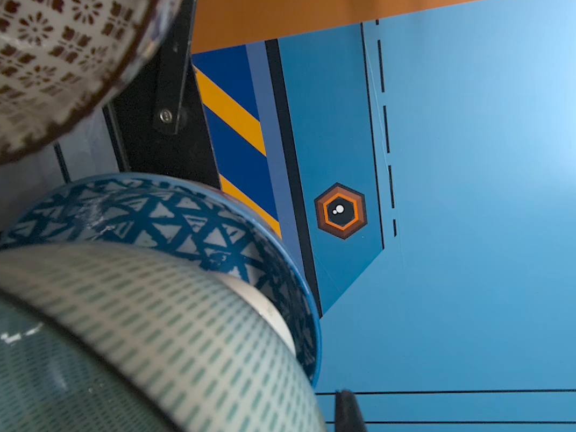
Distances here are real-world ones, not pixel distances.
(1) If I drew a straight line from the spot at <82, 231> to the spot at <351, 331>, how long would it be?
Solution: 10.7 in
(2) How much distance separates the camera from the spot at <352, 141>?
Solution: 11.2 in
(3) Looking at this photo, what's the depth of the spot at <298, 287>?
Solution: 4.9 in
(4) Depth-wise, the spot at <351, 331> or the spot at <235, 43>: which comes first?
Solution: The spot at <235, 43>
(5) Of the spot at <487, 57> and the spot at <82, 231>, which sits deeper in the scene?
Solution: The spot at <487, 57>
